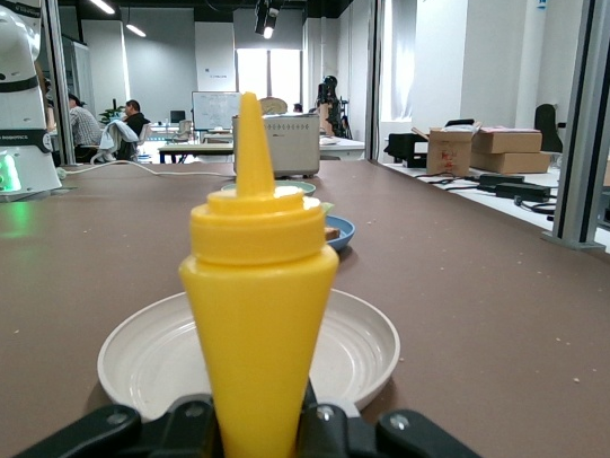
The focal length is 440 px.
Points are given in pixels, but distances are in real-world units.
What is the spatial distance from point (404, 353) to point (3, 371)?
0.28m

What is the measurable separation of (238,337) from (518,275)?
45.9cm

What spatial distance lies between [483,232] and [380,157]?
1.23 metres

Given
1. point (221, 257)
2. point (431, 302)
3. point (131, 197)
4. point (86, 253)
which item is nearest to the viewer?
point (221, 257)

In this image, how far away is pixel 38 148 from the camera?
0.97m

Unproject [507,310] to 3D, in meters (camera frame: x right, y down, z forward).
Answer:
(0.185, 0.074, 0.398)

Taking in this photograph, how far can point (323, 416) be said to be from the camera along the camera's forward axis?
0.382 ft

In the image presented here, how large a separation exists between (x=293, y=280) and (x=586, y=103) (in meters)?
0.60

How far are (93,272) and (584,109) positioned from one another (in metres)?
0.64

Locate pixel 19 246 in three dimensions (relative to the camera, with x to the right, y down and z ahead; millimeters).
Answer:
(-394, 24, 595)

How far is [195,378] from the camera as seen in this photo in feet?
0.94

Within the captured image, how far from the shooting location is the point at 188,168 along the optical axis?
1.47m

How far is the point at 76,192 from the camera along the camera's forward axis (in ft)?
3.32

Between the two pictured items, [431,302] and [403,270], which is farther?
[403,270]

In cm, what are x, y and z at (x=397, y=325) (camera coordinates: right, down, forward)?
(7.8, 8.1, 37.0)

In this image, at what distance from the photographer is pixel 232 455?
0.12 metres

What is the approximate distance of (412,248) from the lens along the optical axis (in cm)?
58.7

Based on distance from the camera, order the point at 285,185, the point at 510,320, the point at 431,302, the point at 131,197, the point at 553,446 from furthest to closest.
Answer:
1. the point at 285,185
2. the point at 131,197
3. the point at 431,302
4. the point at 510,320
5. the point at 553,446

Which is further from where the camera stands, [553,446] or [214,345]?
[553,446]

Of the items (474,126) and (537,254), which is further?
(474,126)

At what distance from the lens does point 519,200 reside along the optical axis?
94.4 cm

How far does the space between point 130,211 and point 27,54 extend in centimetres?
44.0

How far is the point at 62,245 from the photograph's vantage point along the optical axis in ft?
1.96
